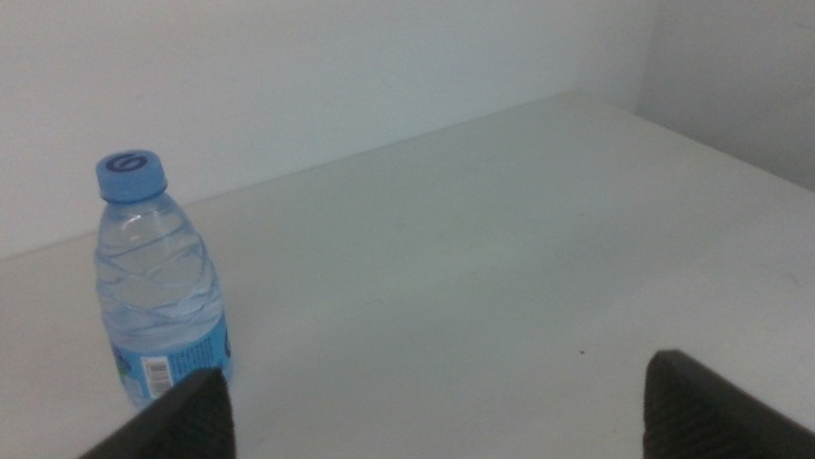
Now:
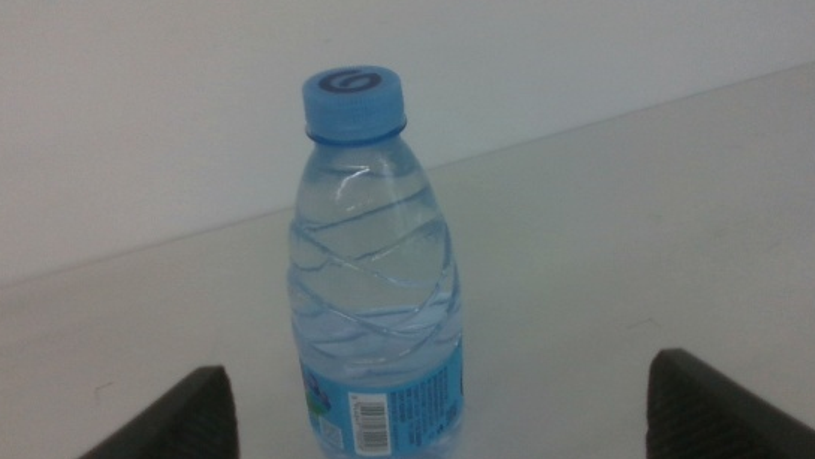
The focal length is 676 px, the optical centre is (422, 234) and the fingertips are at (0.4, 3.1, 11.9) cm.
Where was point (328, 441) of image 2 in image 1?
[132, 391]
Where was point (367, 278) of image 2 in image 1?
[150, 285]
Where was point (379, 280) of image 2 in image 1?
[158, 285]
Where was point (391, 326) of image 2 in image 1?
[168, 314]
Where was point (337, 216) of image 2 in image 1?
[126, 247]
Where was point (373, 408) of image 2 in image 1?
[158, 366]
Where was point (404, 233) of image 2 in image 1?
[172, 254]
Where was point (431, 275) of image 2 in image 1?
[192, 279]
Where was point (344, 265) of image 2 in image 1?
[134, 278]
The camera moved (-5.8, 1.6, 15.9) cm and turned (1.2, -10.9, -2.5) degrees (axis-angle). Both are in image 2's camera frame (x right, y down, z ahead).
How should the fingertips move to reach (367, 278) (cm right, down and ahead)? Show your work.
Same point in image 1: (150, 285)
Lens distortion: small
Corrected for the turn = (150, 285) rotated by (-1.2, 10.9, 2.5) degrees = (288, 288)
Disparity in x = 288 - 367 = -79 px
Pixels from centre = 288 - 422 = -134 px
Depth = (focal length * move right - pixels from centre * move ahead) / disparity = (676 * (-5.8) - (-134) * 15.9) / (-79) = (-3920.8 - (-2130.6)) / (-79) = -1790.2 / (-79) = 22.7 cm
Right of the camera = (x - centre x) * depth / focal length = (367 - 422) * 22.7 / 676 = -1.8 cm
Down from the camera = (y - centre y) * depth / focal length = (278 - 234) * 22.7 / 676 = 1.5 cm
From the fingertips = (right, down, depth) - fingertips = (-1.8, 1.5, 22.7) - (0.4, 3.1, 11.9) = (-2.2, -1.6, 10.8) cm
Between the fingers? no
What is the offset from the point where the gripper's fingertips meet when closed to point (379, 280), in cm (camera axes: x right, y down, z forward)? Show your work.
Same point in image 1: (158, 285)
Lens distortion: small
Corrected for the turn = (158, 285) rotated by (-1.2, 10.9, 2.5) degrees = (295, 288)
Disparity in x = 295 - 379 = -84 px
Pixels from centre = 295 - 422 = -127 px
Depth = (focal length * move right - pixels from centre * move ahead) / disparity = (676 * (-5.8) - (-127) * 15.9) / (-84) = (-3920.8 - (-2019.3)) / (-84) = -1901.5 / (-84) = 22.6 cm
Right of the camera = (x - centre x) * depth / focal length = (379 - 422) * 22.6 / 676 = -1.4 cm
Down from the camera = (y - centre y) * depth / focal length = (280 - 234) * 22.6 / 676 = 1.5 cm
From the fingertips = (right, down, depth) - fingertips = (-1.4, 1.5, 22.6) - (0.4, 3.1, 11.9) = (-1.8, -1.6, 10.7) cm
Between the fingers? no
